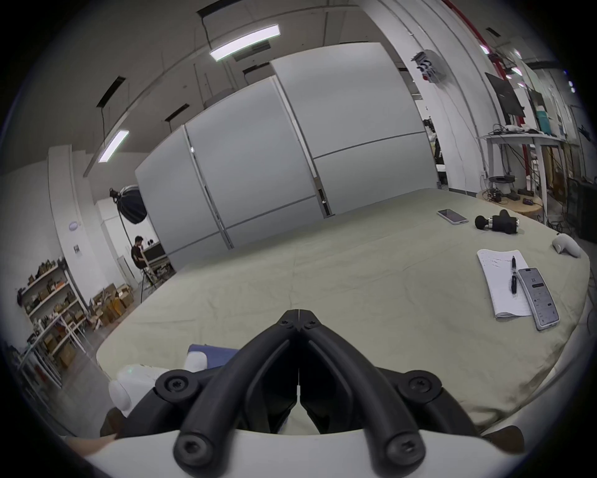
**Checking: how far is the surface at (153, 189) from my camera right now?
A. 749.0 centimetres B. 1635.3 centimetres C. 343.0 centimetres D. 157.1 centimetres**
D.

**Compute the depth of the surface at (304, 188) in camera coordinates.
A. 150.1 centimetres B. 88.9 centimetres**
A.

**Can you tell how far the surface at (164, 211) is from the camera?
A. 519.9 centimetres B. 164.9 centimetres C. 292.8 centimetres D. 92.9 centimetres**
B.

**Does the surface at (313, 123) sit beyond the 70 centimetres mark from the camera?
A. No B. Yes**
B.

